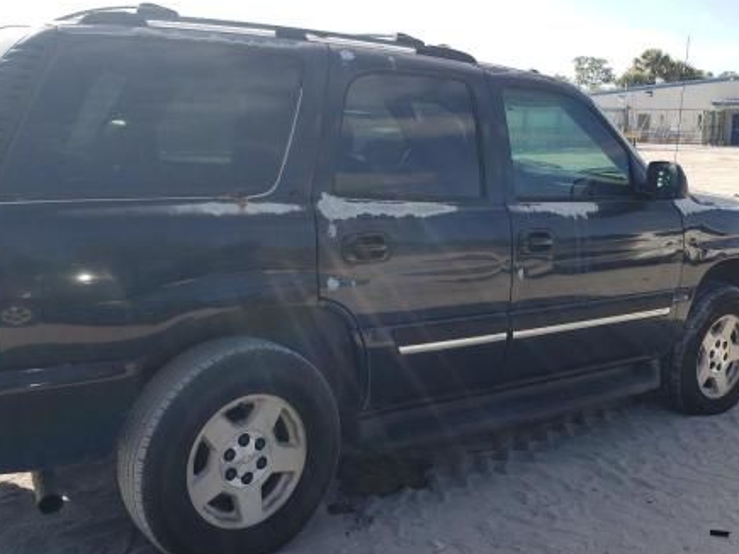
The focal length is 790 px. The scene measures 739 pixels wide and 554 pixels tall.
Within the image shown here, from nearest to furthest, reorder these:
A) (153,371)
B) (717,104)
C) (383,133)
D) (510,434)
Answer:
(153,371), (383,133), (510,434), (717,104)

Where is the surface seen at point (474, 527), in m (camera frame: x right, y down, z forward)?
(0.43, 1.03, 3.33)

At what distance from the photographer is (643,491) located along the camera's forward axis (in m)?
3.74

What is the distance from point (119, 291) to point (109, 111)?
63cm

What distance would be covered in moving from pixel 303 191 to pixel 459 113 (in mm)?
941

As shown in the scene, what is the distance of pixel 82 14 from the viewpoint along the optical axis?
2817 mm

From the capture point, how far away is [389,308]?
3.20 m

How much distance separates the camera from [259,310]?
2.89 metres

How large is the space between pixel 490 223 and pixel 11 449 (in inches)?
82.3

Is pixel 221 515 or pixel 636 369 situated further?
pixel 636 369

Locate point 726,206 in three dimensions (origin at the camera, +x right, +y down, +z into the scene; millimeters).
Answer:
(2035, -406, 4605)

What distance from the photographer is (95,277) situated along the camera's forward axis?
2.50m

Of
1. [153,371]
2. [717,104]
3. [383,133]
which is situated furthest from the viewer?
[717,104]

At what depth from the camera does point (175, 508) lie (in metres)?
2.71

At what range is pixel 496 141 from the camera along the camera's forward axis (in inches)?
142

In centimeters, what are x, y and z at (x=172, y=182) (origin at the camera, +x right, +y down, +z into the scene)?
(-69, -33, 274)

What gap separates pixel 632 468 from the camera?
3985 millimetres

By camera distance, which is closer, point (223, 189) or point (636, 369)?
point (223, 189)

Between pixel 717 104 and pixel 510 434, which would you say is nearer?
pixel 510 434

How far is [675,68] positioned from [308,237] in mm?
79803

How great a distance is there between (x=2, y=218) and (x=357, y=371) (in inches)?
58.4

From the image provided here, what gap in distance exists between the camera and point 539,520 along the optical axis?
3.41 meters

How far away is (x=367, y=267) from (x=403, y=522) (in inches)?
43.1
